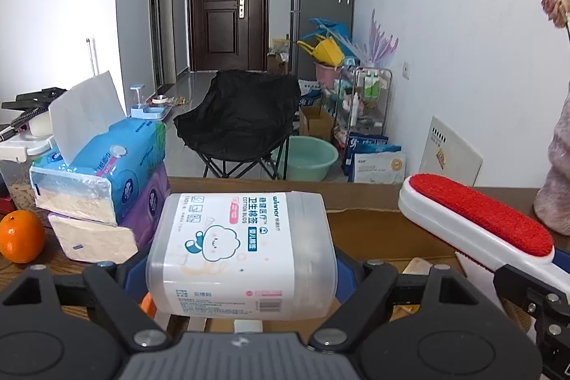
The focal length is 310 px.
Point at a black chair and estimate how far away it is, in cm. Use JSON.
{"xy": [239, 120], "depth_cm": 155.4}
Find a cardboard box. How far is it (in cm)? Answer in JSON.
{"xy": [379, 231], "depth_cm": 28.4}
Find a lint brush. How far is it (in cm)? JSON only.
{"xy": [478, 223], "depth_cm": 14.2}
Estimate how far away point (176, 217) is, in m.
0.13
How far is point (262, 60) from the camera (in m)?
4.32
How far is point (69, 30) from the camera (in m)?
2.15
